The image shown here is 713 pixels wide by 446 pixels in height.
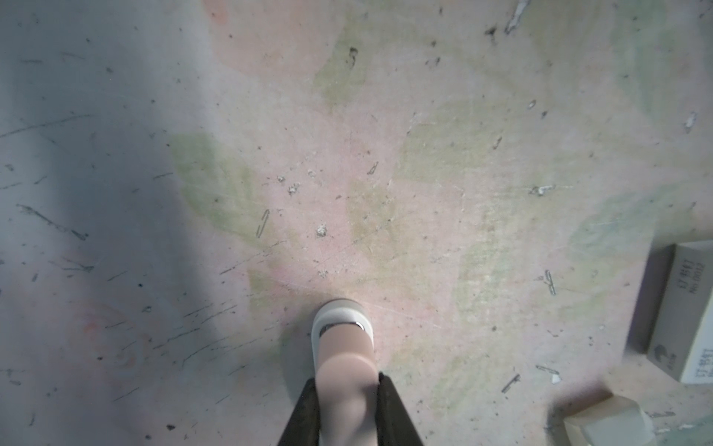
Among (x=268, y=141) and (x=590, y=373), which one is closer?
(x=268, y=141)

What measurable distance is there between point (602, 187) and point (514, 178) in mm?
35

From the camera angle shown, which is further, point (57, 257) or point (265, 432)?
point (265, 432)

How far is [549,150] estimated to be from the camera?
0.09m

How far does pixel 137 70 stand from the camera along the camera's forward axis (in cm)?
8.0

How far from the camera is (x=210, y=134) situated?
0.09 metres

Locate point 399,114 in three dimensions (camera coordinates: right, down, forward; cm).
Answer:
(1.7, -4.1, 8.6)

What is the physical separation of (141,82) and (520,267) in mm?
150

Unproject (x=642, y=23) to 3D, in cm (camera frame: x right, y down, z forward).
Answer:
(9.4, -6.5, 8.0)

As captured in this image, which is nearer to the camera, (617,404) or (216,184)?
(216,184)

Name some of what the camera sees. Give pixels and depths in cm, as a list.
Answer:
- stapler (344, 339): 9.0 cm

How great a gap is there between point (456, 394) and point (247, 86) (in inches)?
5.83

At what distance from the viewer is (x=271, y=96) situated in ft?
0.27

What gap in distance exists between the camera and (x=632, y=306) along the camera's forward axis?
0.11 m

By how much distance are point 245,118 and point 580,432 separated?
19.7cm

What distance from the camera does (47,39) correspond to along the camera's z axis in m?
0.08

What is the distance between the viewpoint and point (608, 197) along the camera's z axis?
0.10 meters

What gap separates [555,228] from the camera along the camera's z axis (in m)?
0.10
